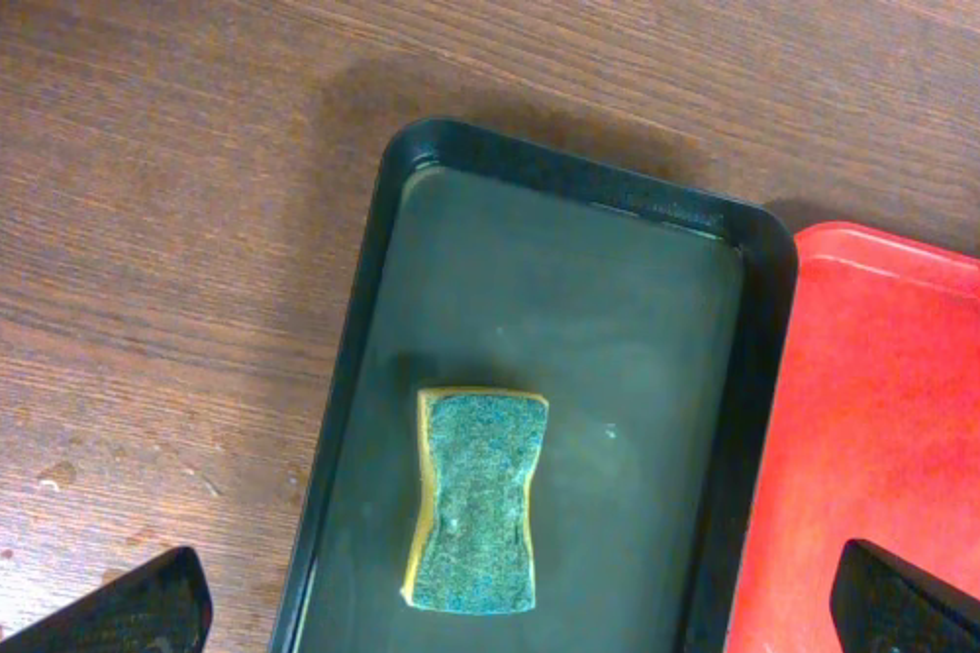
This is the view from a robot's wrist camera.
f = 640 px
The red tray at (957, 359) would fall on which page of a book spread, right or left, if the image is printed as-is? right
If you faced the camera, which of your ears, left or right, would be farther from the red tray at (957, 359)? right
